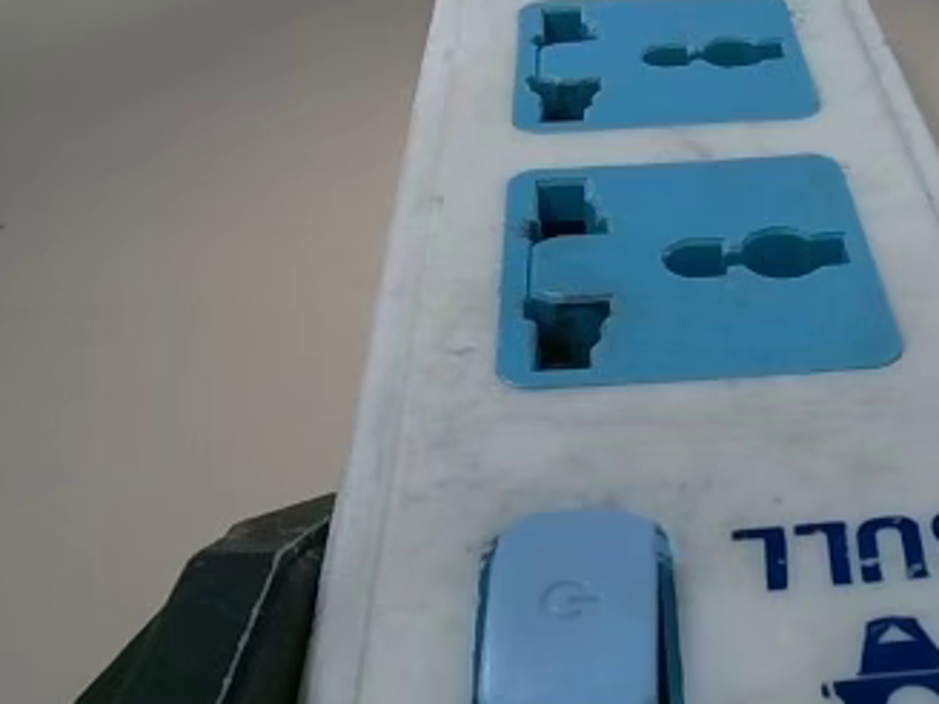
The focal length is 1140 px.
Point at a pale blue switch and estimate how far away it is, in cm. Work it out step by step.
Location: (565, 685)
Edge pixels: (482, 641), (657, 641)
Span in pixels = 657 - 482 = 175 px
True span ~ 1.0 cm
Depth = focal length * true span / span in pixels = 1140 * 1.0 / 175 = 6.5 cm
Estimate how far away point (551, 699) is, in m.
0.064
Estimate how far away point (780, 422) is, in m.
0.083
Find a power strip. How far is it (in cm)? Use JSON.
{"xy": [719, 476], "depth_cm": 8.0}
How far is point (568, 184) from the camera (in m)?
0.111
